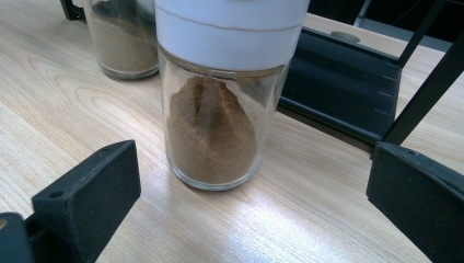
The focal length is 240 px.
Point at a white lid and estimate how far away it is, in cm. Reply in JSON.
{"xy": [232, 35], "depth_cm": 7.6}
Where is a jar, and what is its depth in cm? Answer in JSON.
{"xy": [119, 19], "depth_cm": 18.0}
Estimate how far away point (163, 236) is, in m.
0.119
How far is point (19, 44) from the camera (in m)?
0.247
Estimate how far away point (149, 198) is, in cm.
13.4
